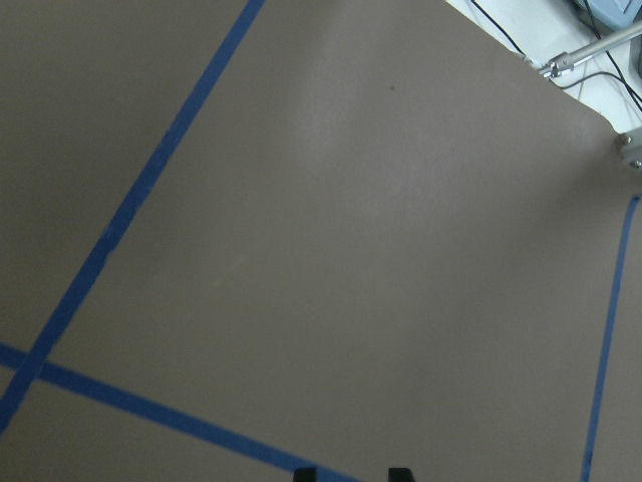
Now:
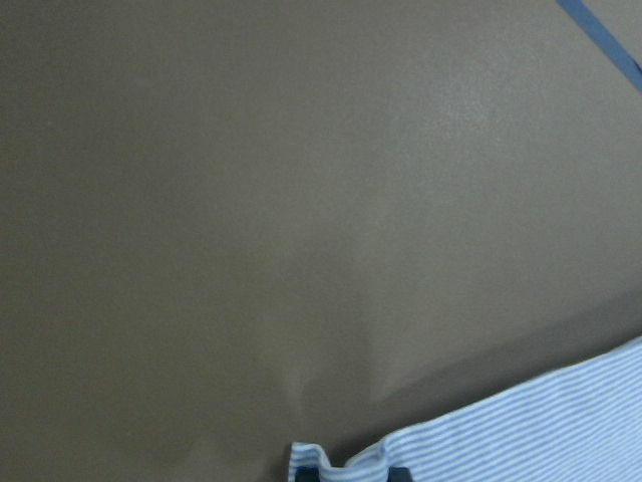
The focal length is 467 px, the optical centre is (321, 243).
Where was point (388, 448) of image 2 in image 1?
out of view
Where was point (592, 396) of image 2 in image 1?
out of view
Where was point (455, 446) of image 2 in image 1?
out of view
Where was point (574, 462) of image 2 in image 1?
out of view
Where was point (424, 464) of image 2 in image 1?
out of view
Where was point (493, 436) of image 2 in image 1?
out of view
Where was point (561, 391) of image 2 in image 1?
out of view
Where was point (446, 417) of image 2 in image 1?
out of view
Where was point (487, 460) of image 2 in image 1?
out of view
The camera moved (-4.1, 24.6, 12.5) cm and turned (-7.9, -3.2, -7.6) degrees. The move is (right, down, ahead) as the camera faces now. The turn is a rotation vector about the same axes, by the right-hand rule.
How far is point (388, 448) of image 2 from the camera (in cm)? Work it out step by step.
Match in image 1: out of view, so can't triangulate
Depth: about 17.0 cm
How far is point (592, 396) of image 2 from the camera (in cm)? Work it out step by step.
Match in image 1: out of view, so can't triangulate
Depth: about 20.4 cm
